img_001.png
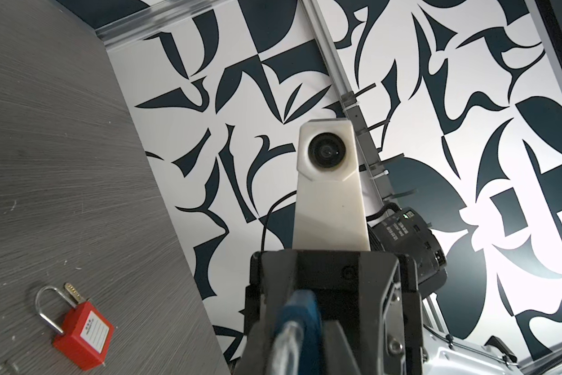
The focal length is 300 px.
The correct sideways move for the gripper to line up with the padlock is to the left.
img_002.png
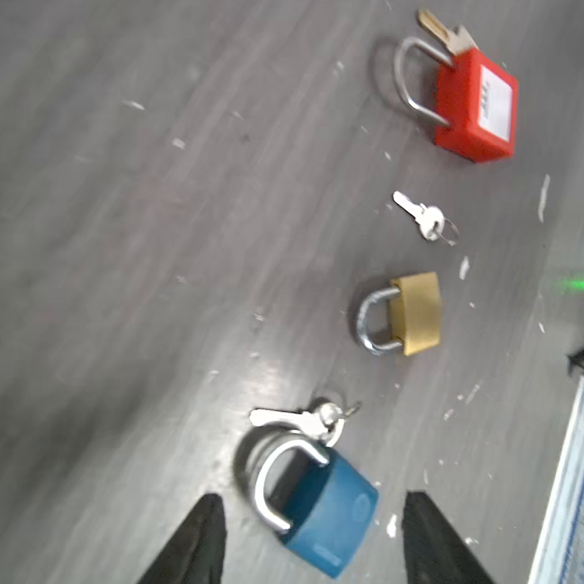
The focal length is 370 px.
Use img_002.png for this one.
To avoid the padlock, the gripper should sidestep left.
